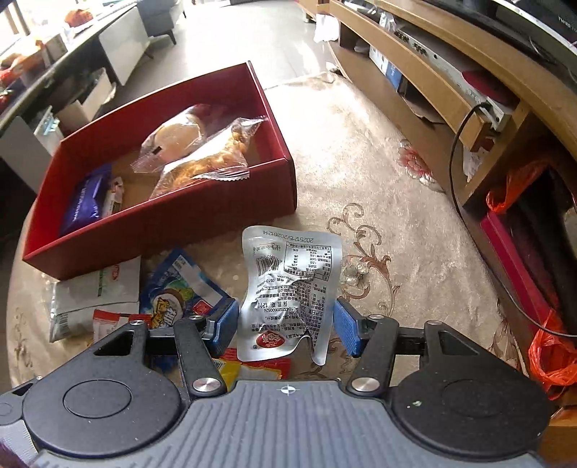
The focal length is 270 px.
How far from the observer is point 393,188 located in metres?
0.236

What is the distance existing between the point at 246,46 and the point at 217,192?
3.953ft

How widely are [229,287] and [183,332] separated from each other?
0.417ft

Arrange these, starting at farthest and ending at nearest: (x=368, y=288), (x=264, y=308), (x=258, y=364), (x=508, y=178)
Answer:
(x=508, y=178)
(x=368, y=288)
(x=258, y=364)
(x=264, y=308)

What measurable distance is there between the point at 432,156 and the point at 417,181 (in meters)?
0.282

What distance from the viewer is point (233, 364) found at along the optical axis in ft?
0.569

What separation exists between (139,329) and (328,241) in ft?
0.352

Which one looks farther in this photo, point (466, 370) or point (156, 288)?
point (156, 288)

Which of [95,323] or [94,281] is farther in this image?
[94,281]

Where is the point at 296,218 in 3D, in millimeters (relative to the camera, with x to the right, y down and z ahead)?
(7, -22, 231)

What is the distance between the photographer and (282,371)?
0.172 metres

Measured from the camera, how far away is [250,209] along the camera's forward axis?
0.210 metres

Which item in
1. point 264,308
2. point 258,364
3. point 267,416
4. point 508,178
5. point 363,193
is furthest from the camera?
point 508,178

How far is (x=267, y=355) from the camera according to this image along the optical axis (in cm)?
12.5

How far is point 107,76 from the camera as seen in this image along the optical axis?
0.666 metres

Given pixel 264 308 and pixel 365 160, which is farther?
pixel 365 160

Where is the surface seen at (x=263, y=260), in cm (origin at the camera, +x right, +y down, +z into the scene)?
(-1.4, 0.9, 14.5)

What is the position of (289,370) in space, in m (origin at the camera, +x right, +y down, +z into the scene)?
(0.001, 0.088, 0.174)

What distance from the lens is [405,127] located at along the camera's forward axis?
487mm

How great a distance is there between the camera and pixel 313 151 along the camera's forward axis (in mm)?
262

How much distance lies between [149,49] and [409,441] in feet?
5.943

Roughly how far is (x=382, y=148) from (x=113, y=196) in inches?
11.49

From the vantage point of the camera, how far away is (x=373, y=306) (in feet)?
0.637
